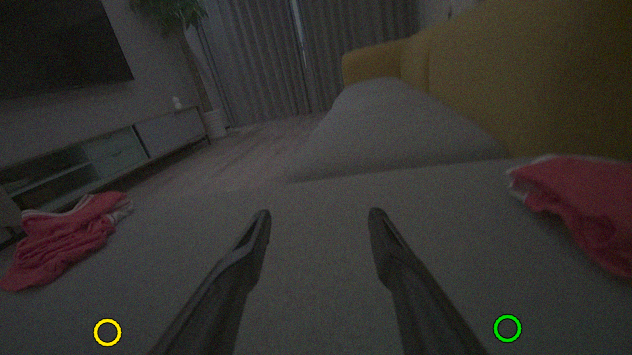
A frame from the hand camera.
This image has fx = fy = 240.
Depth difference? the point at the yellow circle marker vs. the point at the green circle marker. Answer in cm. The point at the yellow circle marker sits deeper in the scene than the point at the green circle marker, by 6.7 cm.
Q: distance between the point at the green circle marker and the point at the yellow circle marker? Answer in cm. The distance separating the point at the green circle marker and the point at the yellow circle marker is roughly 34.8 cm.
